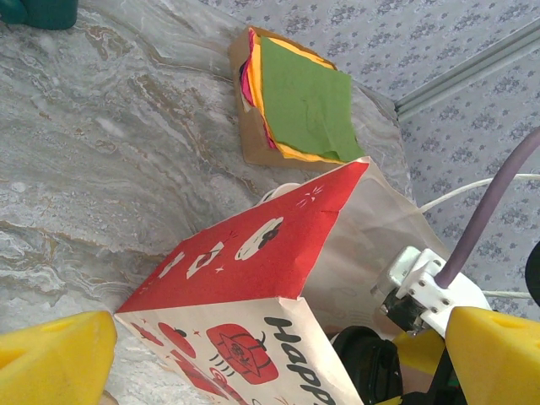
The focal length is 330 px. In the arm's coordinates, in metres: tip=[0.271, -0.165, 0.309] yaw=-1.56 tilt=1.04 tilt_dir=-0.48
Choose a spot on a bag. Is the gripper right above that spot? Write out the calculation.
Bag: pixel (237, 310)
Going straight down, the gripper lands at: (80, 341)
Gap right in the image ≈ 0.030 m
Gap up in the image ≈ 0.013 m
Image right, in the arm's axes = (cos(yaw), sin(yaw)) = (cos(-1.56), sin(-1.56)) = (0.011, -1.000)
Image up, in the arm's axes = (-sin(yaw), cos(yaw)) = (1.000, 0.011)
Move = gap right × image right + gap up × image up = 0.030 × (0.011, -1.000) + 0.013 × (1.000, 0.011) = (0.013, -0.030) m
Goal = tip + move = (0.271, -0.165) + (0.013, -0.030) = (0.284, -0.195) m
Distance to move = √(0.013² + (-0.030)²) = 0.033 m
Lined up (within 0.02 m)? 0.033 ≥ 0.02, so no
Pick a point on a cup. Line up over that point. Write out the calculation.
Cup: pixel (47, 14)
Going straight down, the gripper lands at: (80, 341)
Gap right in the image ≈ -0.108 m
Gap up in the image ≈ 0.319 m
Image right, in the arm's axes = (cos(yaw), sin(yaw)) = (cos(-1.56), sin(-1.56)) = (0.011, -1.000)
Image up, in the arm's axes = (-sin(yaw), cos(yaw)) = (1.000, 0.011)
Move = gap right × image right + gap up × image up = -0.108 × (0.011, -1.000) + 0.319 × (1.000, 0.011) = (0.318, 0.112) m
Goal = tip + move = (0.271, -0.165) + (0.318, 0.112) = (0.589, -0.053) m
Distance to move = √(0.318² + 0.112²) = 0.337 m
Already lined up (within 0.02 m)? 0.337 ≥ 0.02, so no
